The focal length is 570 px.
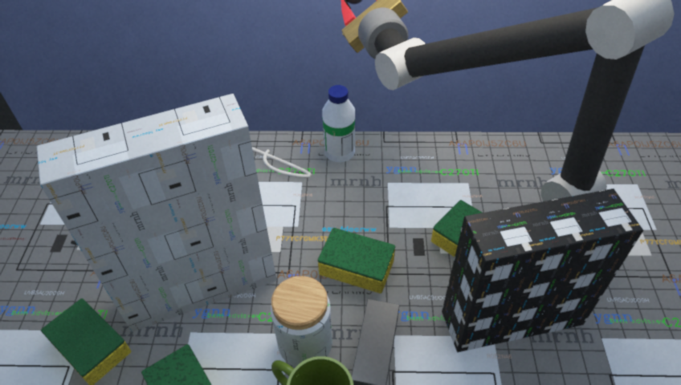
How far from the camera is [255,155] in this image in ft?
3.174

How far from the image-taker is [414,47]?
2.605 ft

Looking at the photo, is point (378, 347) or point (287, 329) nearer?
point (287, 329)

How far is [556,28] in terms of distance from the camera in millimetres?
628

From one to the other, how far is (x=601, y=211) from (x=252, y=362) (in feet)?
1.484

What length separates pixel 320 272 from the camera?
2.626ft

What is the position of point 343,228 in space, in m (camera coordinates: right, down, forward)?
(0.004, 0.054, 0.863)

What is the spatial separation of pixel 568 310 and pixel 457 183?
0.283 m

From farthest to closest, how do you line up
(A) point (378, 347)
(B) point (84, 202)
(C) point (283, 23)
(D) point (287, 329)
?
(C) point (283, 23) > (A) point (378, 347) > (D) point (287, 329) > (B) point (84, 202)

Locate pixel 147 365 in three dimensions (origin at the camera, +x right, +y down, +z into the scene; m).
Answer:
(-0.245, 0.220, 0.724)

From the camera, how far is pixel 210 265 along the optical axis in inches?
28.32

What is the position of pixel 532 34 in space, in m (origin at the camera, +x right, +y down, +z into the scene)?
(0.218, -0.181, 0.651)

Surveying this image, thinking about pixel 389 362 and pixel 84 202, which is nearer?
pixel 84 202

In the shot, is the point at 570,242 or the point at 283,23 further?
the point at 283,23

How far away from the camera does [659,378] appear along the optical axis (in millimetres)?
702

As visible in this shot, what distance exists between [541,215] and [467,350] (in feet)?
0.723

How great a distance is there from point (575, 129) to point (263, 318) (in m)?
0.466

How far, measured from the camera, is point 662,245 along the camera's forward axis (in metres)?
0.832

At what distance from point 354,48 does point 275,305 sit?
0.465 meters

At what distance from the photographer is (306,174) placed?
3.050 feet

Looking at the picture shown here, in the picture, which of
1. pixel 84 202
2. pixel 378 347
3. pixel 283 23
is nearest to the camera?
pixel 84 202

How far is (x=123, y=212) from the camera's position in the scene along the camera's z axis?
0.598 metres

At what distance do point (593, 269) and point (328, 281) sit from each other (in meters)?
0.344
